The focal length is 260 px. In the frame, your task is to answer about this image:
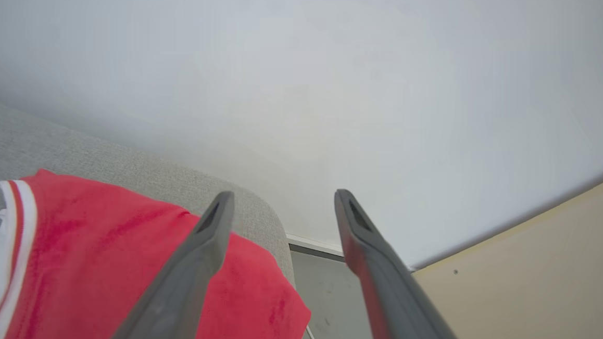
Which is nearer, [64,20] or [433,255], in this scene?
[64,20]

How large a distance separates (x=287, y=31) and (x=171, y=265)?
12.64 inches

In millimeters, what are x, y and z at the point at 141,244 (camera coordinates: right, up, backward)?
(-115, -54, -175)

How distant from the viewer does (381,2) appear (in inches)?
12.46

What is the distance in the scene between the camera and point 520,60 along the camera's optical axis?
15.37 inches

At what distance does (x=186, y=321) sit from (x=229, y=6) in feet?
1.086

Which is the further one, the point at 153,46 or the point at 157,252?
the point at 153,46

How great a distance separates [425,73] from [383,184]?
213 millimetres

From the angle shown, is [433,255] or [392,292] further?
[433,255]

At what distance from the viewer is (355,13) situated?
321 millimetres

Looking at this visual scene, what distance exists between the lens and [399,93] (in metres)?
0.394

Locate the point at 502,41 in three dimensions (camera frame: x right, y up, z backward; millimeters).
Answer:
(281, 179, -369)

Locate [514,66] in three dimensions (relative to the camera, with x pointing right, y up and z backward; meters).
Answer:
(0.318, 0.153, -0.392)

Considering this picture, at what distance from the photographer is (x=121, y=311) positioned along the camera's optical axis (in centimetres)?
14.3

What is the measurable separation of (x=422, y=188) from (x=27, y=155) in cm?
58.6

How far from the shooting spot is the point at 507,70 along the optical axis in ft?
1.289

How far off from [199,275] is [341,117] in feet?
1.205

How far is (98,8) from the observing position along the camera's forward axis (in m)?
0.281

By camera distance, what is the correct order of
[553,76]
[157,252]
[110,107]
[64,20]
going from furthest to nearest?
[553,76] → [110,107] → [64,20] → [157,252]

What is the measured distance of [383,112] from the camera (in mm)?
411

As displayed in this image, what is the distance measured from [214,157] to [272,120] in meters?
0.119

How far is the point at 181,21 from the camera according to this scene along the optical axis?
0.301 meters

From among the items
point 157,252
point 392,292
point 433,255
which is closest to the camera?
point 392,292
